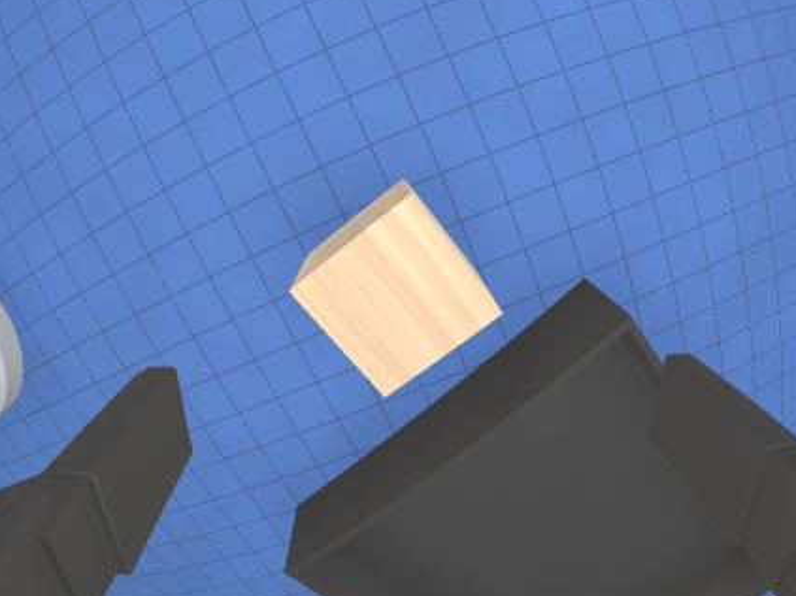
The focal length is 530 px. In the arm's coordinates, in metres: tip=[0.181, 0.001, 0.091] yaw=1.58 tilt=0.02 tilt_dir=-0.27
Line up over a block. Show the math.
Block: at (393, 289)
Where the gripper would land: (410, 299)
Offset right in the picture ≈ -0.006 m
Offset up in the picture ≈ 0.004 m
Picture right, in the arm's axes = (cos(yaw), sin(yaw)) = (cos(1.58), sin(1.58)) = (-0.009, 1.000)
Picture up, in the arm's axes = (-sin(yaw), cos(yaw)) = (-1.000, -0.009)
Move = offset right × picture right + offset up × picture up = -0.006 × (-0.009, 1.000) + 0.004 × (-1.000, -0.009) = (-0.004, -0.006) m
Goal = tip + move = (0.181, 0.001) + (-0.004, -0.006) = (0.177, -0.005) m
Distance to move = √((-0.004)² + (-0.006)²) = 0.007 m
Lined up before the move (within 0.02 m)? 0.007 < 0.02, so yes
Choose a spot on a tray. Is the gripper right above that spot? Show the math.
Tray: at (530, 523)
Where the gripper would land: (410, 299)
Offset right in the picture ≈ 0.073 m
Offset up in the picture ≈ -0.150 m
Picture right, in the arm's axes = (cos(yaw), sin(yaw)) = (cos(1.58), sin(1.58)) = (-0.009, 1.000)
Picture up, in the arm's axes = (-sin(yaw), cos(yaw)) = (-1.000, -0.009)
Move = offset right × picture right + offset up × picture up = 0.073 × (-0.009, 1.000) + (-0.150) × (-1.000, -0.009) = (0.149, 0.074) m
Goal = tip + move = (0.181, 0.001) + (0.149, 0.074) = (0.330, 0.075) m
Distance to move = √(0.149² + 0.074²) = 0.166 m
Lined up (within 0.02 m)? 0.166 ≥ 0.02, so no
